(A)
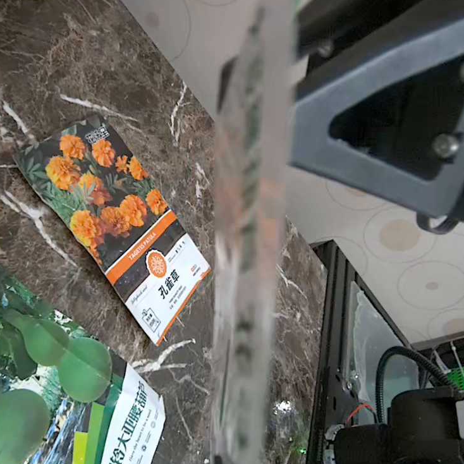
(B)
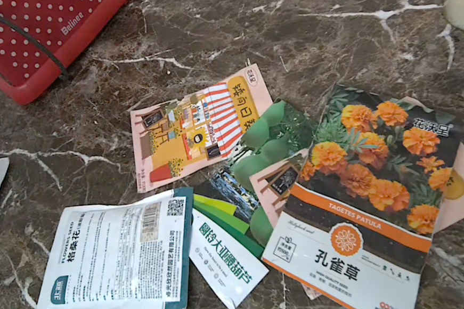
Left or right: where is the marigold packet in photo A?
Left.
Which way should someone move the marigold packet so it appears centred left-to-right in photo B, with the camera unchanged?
Left.
